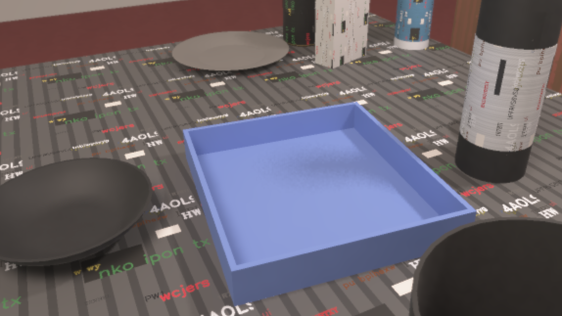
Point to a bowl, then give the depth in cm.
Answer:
(60,211), 51.3 cm

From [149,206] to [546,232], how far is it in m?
0.359

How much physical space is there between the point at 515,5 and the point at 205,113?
1.343ft

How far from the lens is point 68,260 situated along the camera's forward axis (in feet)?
1.390

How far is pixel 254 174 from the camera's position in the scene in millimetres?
565

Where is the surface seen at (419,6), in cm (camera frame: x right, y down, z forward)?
(23.9, -26.2, 86.8)

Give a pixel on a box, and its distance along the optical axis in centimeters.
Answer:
[342,7], 79.5 centimeters

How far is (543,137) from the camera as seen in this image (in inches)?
24.82

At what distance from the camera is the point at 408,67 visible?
83.6 cm

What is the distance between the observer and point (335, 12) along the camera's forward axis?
78.8 centimetres

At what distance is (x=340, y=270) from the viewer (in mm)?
429

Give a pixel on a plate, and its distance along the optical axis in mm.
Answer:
[230, 50], 911 mm

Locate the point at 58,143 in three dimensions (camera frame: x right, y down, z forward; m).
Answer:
(-0.276, -0.019, 0.639)

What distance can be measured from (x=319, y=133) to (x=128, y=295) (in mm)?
313

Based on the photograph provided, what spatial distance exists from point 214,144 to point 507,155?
321mm

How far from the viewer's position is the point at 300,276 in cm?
41.7

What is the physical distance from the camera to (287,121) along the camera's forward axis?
2.029ft

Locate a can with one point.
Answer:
(299, 12)
